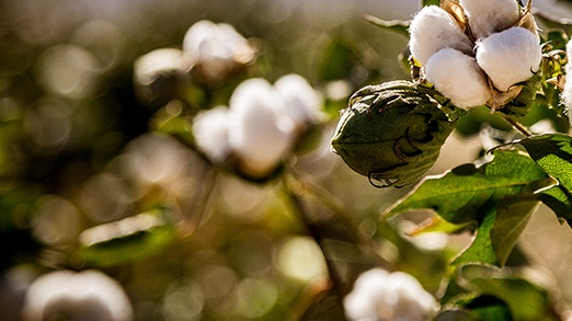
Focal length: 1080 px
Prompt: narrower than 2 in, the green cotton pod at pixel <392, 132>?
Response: yes

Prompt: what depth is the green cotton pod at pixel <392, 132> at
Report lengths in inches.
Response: 14.7

